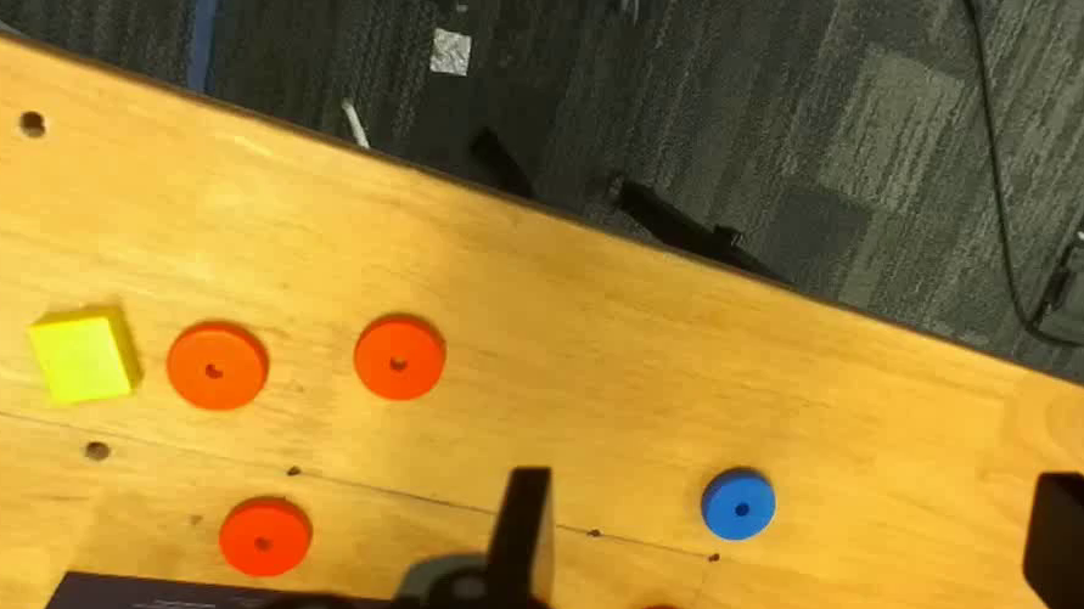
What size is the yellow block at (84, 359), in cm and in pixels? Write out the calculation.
Real size ≈ 3.5 cm
Opposite edges: (76, 310), (92, 400)
Apparent size = √((92 − 76)² + (400 − 310)²) = 91 px
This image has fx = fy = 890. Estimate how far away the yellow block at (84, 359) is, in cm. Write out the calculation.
Distance from the camera = focal length × real size / apparent size = 890 × 3.5 / 91 = 34.2 cm
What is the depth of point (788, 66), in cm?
123.3
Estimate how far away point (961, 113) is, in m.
1.31
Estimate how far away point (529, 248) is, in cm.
37.6
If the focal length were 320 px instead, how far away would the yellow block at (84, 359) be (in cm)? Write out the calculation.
Distance from the camera = focal length × real size / apparent size = 320 × 3.5 / 91 = 12.3 cm
